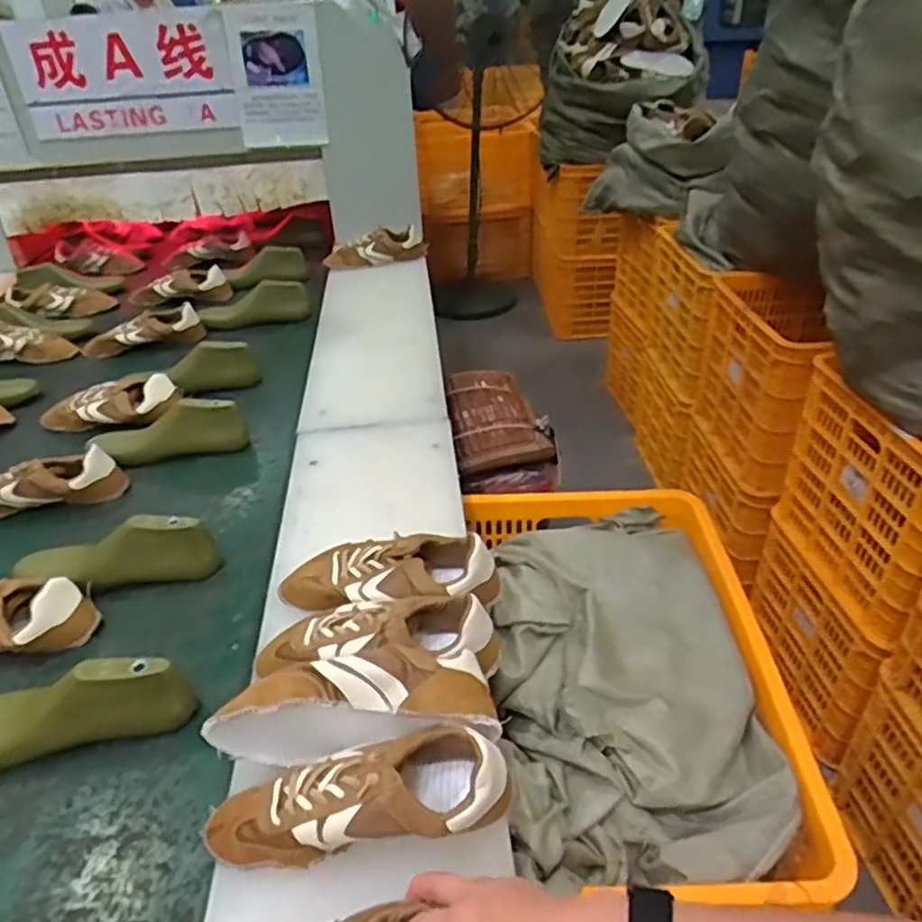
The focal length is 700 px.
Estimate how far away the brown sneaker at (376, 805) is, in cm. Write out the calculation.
Opposite edges: (203, 836), (508, 770)
True size across the line of sight ≈ 25.3 cm
Size in pixels = √((508 − 203)² + (836 − 770)²) = 312 px
Distance = focal length × true size / size in pixels = 700 × 25.3 / 312 = 56.8 cm
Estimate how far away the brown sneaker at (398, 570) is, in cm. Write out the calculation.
Opposite edges: (279, 585), (498, 576)
True size across the line of sight ≈ 24.4 cm
Size in pixels = √((498 − 279)² + (585 − 576)²) = 219 px
Distance = focal length × true size / size in pixels = 700 × 24.4 / 219 = 78.0 cm
